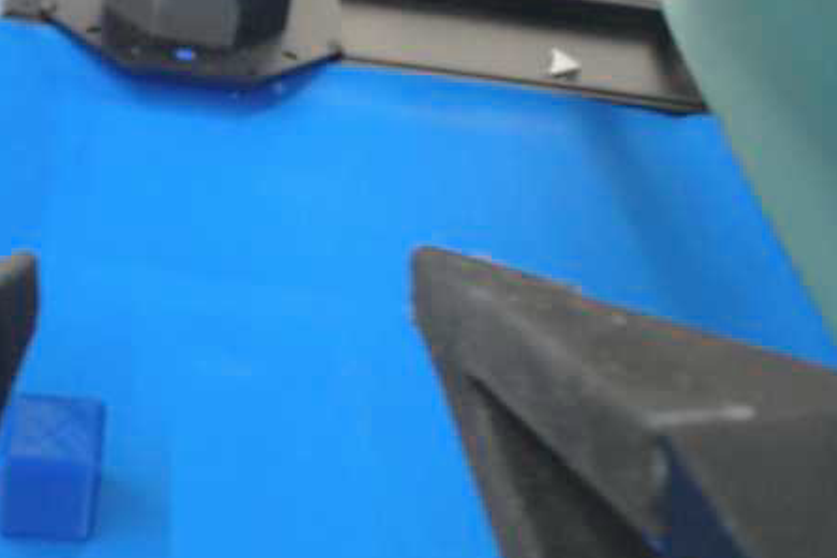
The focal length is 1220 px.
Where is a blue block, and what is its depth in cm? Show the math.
Pixel: (49, 466)
Endpoints: (43, 539), (58, 397)
Apparent size = sqrt((58 - 43)^2 + (539 - 397)^2) = 143 px
True size: about 5.5 cm
Distance = focal length * true size / apparent size = 1220 * 5.5 / 143 = 46.9 cm
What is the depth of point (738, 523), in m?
0.078
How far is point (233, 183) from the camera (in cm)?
68.6
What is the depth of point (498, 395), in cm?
13.0
